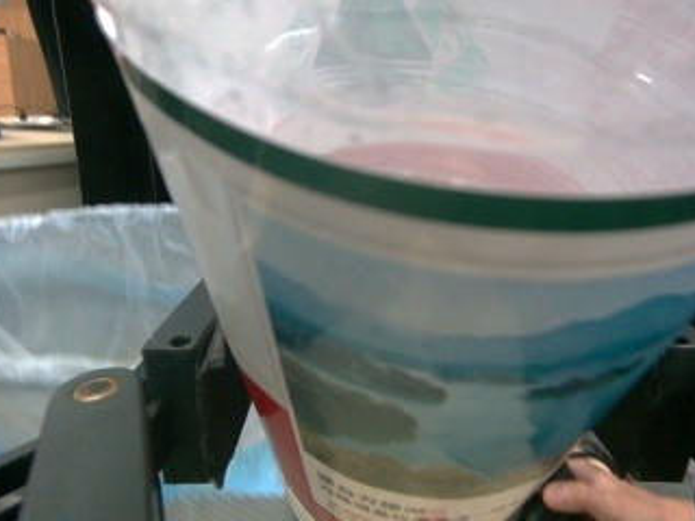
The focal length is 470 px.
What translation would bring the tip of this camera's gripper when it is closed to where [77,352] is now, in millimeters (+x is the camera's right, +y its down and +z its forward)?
(-215, 62, 244)

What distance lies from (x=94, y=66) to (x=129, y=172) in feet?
1.01

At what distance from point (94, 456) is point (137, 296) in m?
0.35

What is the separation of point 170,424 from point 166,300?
1.122 feet

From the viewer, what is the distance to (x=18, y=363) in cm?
16.6

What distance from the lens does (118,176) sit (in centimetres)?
143.6

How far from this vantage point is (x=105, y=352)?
14.86 inches

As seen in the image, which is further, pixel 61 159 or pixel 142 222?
pixel 61 159

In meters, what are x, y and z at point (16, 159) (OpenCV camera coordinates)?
(-1.002, -0.306, 1.445)

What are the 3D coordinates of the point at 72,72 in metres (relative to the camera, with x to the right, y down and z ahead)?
(-0.727, -0.497, 1.260)

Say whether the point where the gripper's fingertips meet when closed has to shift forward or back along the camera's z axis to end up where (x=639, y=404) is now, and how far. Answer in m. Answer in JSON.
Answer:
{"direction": "back", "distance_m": 0.039}

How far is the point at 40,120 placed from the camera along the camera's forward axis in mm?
1824

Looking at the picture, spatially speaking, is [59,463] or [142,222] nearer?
[59,463]

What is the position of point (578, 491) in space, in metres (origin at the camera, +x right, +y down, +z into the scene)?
(0.184, 0.184, 0.366)

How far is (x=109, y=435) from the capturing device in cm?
5.9

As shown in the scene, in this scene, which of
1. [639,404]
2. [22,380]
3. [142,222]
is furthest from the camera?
[142,222]

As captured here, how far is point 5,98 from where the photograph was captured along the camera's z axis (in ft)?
6.50

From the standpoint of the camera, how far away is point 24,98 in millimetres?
2060

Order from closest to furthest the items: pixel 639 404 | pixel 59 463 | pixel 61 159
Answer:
1. pixel 59 463
2. pixel 639 404
3. pixel 61 159

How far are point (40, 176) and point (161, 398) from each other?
1.77m

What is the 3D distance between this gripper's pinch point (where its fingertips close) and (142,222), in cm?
30.3

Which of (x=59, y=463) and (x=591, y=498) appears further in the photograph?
(x=591, y=498)

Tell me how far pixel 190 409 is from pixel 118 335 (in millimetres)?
351

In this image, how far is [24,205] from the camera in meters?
1.51

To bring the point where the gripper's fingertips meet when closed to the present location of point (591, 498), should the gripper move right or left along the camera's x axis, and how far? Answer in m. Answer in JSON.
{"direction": "right", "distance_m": 0.180}

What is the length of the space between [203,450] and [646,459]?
0.236 feet

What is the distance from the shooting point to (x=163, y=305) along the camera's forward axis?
1.285 ft
